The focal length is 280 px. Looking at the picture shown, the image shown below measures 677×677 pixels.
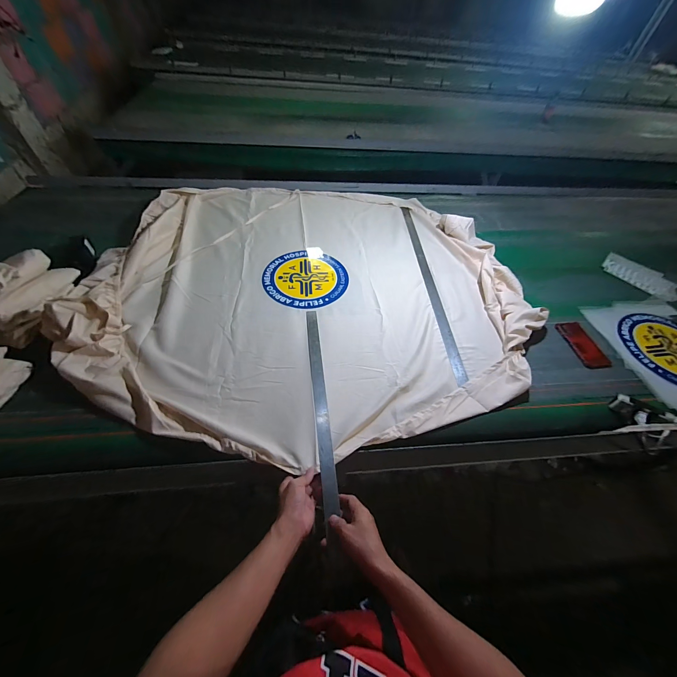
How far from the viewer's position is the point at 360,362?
79.6cm

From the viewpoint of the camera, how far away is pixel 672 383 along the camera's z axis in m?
0.809

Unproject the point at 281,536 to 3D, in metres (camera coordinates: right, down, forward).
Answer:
(-0.092, 0.323, 0.465)

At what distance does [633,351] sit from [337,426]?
3.035 ft

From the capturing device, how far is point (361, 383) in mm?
747

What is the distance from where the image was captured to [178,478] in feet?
3.889

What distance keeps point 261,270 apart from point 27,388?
669mm

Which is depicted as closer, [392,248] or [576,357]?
[576,357]

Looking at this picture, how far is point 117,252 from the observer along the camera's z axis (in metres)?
0.954

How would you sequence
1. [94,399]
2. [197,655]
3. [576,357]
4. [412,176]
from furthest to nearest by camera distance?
[412,176] → [576,357] → [94,399] → [197,655]

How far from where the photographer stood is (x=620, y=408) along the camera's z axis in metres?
0.723

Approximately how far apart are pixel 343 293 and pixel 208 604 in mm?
789

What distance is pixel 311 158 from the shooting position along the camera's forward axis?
206.6 cm

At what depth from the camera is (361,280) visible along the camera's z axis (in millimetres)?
995

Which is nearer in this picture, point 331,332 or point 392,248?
point 331,332

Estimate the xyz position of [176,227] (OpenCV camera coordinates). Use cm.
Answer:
(-62.0, -42.7, 109.1)

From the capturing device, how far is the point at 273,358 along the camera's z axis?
78.2 centimetres

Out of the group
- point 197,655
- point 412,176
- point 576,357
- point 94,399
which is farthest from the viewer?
point 412,176

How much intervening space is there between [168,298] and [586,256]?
158.5 centimetres

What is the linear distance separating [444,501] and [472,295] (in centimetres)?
102.6

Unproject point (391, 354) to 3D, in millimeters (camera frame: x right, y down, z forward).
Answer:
(153, 45, 817)

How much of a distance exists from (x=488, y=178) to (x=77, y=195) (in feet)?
7.925

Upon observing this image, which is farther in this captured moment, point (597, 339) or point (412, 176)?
point (412, 176)
